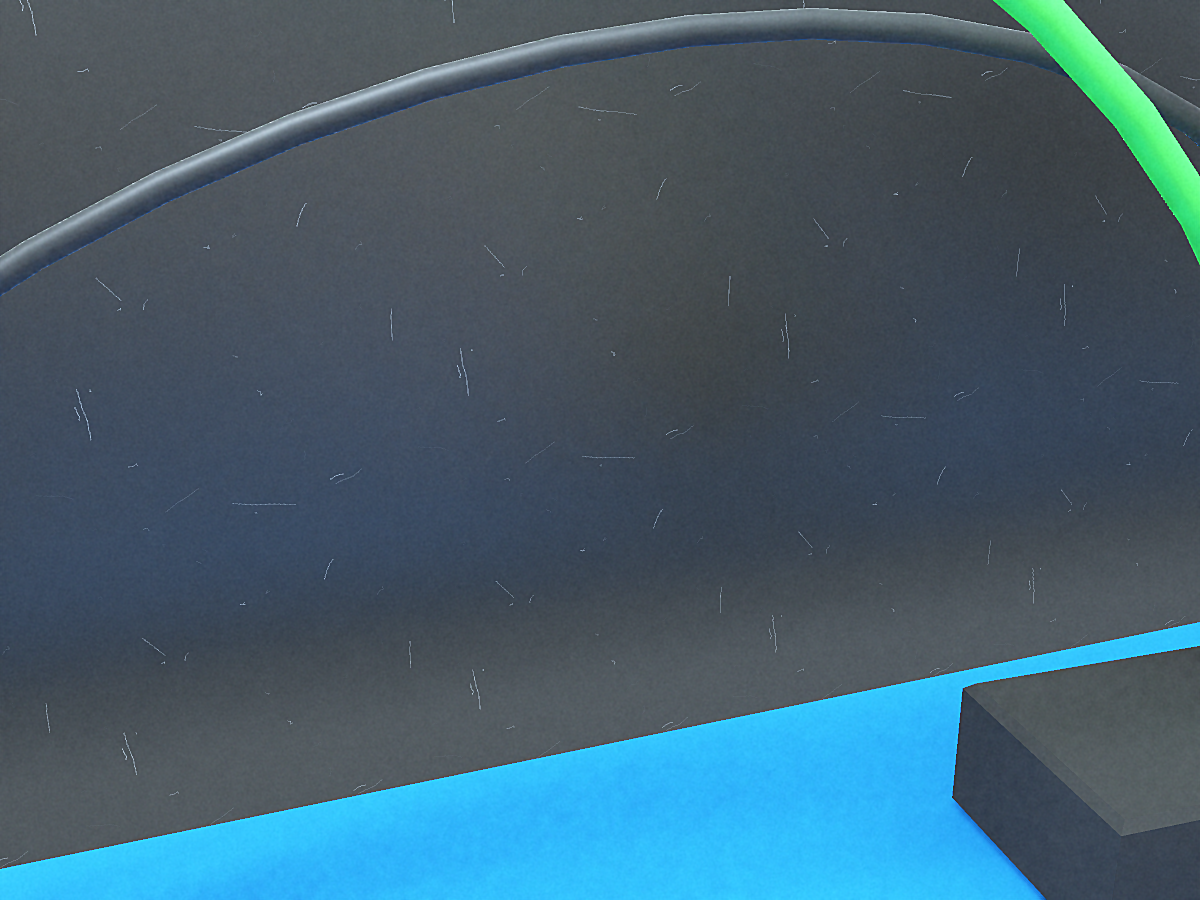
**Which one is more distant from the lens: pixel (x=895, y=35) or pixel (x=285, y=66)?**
pixel (x=285, y=66)

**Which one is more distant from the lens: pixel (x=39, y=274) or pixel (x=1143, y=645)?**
pixel (x=1143, y=645)

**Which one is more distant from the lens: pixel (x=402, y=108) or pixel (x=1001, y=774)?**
pixel (x=1001, y=774)

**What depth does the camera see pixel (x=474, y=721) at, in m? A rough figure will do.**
approx. 0.41 m

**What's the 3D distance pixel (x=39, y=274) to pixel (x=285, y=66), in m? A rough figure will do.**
approx. 0.07 m

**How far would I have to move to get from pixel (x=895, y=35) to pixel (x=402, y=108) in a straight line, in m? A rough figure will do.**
approx. 0.08 m

